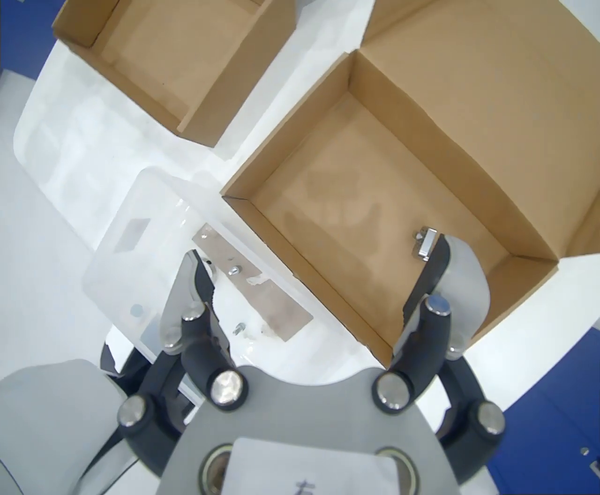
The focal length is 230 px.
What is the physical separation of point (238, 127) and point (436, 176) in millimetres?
280

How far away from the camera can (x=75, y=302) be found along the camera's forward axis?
124.6 centimetres

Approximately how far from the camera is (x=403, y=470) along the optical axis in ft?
0.147

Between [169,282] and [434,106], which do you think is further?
[169,282]

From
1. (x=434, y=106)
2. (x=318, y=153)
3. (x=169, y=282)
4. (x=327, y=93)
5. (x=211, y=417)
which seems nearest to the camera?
(x=211, y=417)

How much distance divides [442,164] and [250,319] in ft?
1.111

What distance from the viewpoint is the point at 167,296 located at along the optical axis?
367 millimetres

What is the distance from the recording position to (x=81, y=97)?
1.170ft

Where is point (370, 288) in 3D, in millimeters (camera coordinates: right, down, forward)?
(89, 72, 311)

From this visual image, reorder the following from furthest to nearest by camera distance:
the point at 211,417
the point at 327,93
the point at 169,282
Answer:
the point at 169,282, the point at 327,93, the point at 211,417

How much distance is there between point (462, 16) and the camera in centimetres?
23.8

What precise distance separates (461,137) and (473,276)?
0.675 ft

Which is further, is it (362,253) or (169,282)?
(169,282)

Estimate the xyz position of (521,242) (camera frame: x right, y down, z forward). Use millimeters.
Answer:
(250, 9, 254)

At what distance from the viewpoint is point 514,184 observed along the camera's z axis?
22.5 cm

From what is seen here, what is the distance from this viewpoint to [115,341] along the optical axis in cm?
82.0

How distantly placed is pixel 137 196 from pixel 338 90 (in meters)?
0.273

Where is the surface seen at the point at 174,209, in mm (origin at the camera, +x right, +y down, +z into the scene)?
(-205, -40, 343)

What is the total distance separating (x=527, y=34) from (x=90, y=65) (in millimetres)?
563

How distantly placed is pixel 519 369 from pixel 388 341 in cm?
18.8

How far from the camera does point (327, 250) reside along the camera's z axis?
1.030 feet

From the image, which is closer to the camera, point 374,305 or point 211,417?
point 211,417

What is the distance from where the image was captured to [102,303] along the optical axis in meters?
0.271
